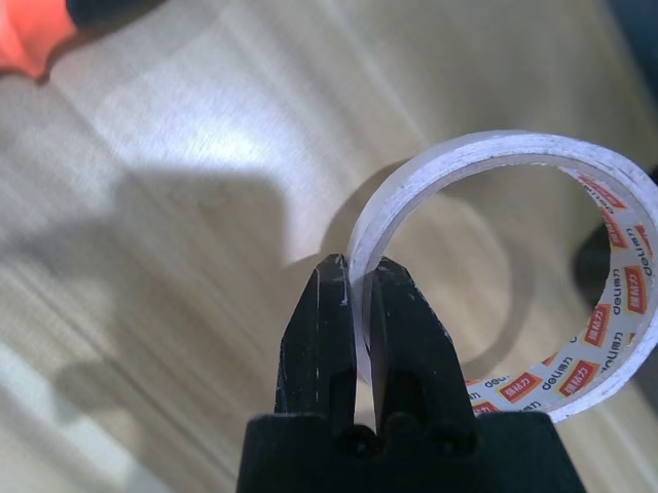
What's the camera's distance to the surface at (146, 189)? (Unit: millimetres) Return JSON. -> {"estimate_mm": 117}
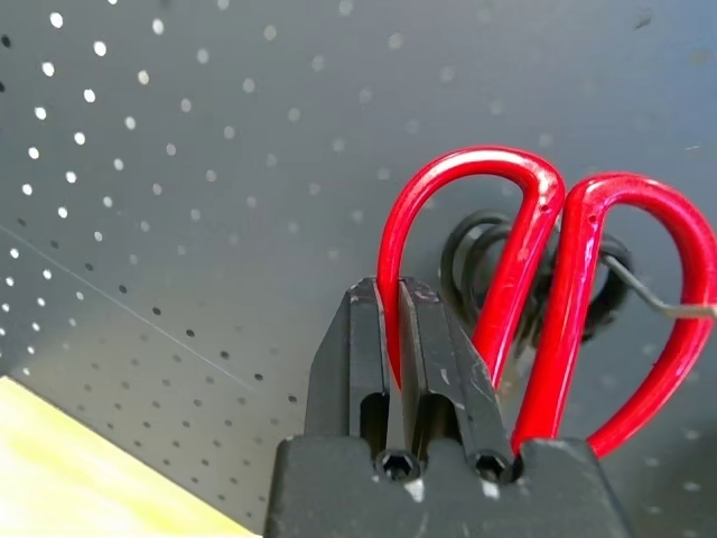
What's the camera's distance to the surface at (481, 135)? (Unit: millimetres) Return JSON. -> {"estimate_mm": 179}
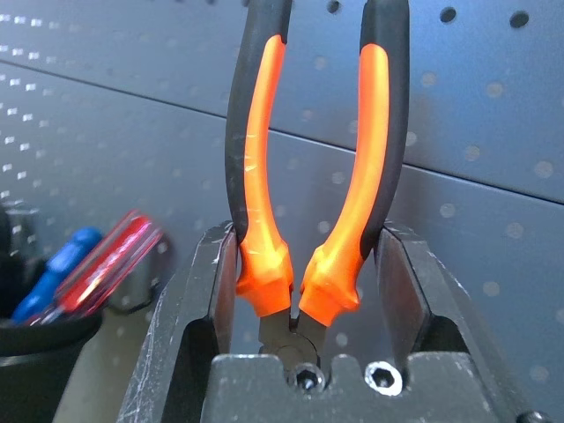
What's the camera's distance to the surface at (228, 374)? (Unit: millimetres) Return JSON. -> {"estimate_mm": 67}
